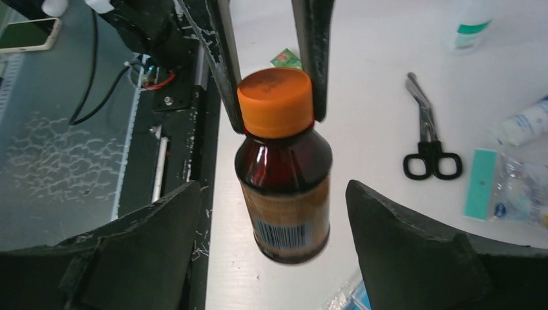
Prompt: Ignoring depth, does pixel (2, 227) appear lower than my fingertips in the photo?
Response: yes

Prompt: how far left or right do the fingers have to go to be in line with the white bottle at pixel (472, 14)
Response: 215 mm to the right

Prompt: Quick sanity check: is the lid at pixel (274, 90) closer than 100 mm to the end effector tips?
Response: yes

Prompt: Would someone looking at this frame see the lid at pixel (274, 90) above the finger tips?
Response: yes

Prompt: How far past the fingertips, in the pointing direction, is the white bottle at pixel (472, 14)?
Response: approximately 222 mm

